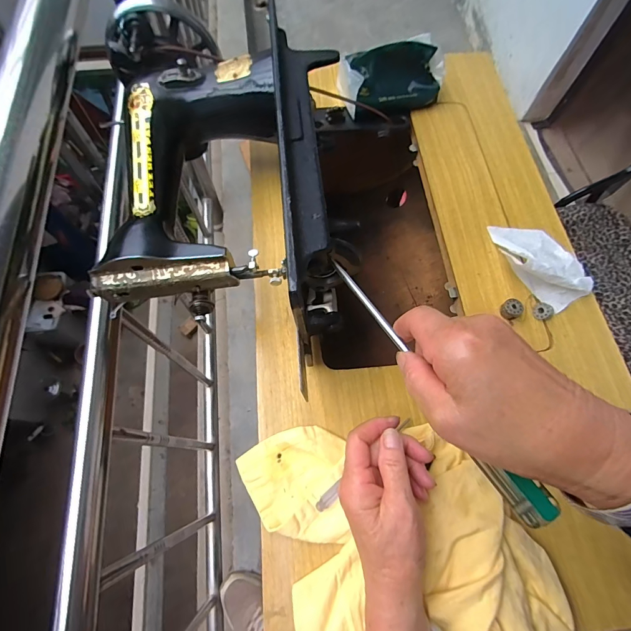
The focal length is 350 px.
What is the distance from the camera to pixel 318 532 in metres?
0.322

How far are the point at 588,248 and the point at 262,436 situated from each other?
914mm

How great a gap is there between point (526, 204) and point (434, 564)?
0.469 m

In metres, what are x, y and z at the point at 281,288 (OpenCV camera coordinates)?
(-0.042, -0.033, 0.425)

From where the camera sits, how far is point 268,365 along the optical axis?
15.65 inches

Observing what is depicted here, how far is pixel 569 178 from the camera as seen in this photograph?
1.378 meters

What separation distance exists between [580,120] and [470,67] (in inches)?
45.34

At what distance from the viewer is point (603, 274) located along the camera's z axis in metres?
0.825

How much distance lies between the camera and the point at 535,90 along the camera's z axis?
4.516 ft

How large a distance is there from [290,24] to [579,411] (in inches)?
87.48

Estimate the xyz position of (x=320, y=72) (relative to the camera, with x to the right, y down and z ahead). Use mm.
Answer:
(8, -411, 589)

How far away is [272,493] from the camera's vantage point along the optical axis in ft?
1.125

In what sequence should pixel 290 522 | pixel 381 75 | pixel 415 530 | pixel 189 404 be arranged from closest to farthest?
pixel 415 530
pixel 290 522
pixel 381 75
pixel 189 404

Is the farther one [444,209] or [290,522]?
[444,209]

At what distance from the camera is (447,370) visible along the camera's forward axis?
7.34 inches

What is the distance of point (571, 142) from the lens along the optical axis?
4.701 ft

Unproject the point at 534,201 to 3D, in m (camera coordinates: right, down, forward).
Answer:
(0.314, -0.164, 0.499)

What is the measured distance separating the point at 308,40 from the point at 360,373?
1997 millimetres

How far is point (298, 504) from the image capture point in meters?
0.338

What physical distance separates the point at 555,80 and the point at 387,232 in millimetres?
1237

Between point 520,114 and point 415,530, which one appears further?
point 520,114

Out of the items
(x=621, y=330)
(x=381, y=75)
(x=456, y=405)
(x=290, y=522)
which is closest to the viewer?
(x=456, y=405)
